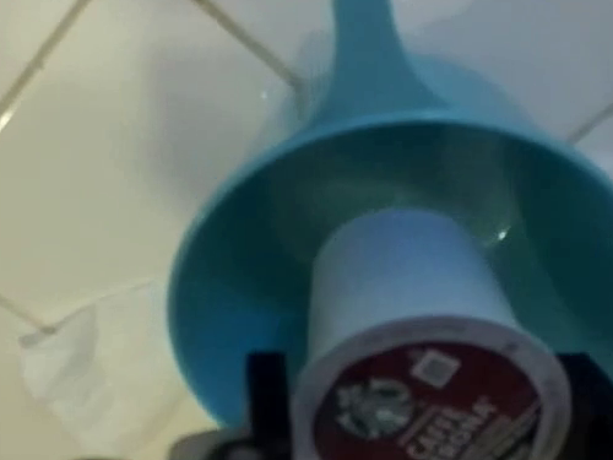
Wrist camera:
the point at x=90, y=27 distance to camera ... 21.5 centimeters
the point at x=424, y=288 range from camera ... 15.5 centimeters
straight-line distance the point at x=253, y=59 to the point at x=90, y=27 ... 3.9 centimeters
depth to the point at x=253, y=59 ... 21.9 centimeters
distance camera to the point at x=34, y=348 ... 27.1 centimeters
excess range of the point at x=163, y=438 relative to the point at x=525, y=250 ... 7.0 centimeters
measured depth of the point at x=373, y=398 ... 15.1 centimeters
